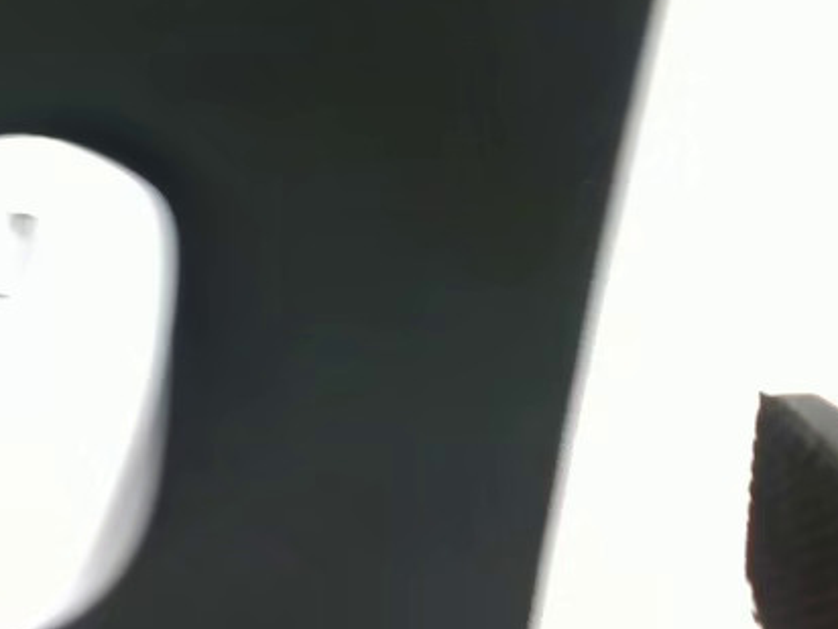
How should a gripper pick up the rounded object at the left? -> Close gently on its two opposite sides and lift it straight up, since its smooth shell could slip.
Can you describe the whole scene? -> A smooth white object with rounded edges, which looks like a computer mouse, sits partly in view at the left on a dark surface. To the right, a slanted edge separates the dark surface from a very bright white area. A dark, ridged shape, probably part of the gripper, pokes in at the lower right.
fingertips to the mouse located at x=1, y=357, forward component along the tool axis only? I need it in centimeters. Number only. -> 12.9
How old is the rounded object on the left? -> I can't tell its age from this photo.
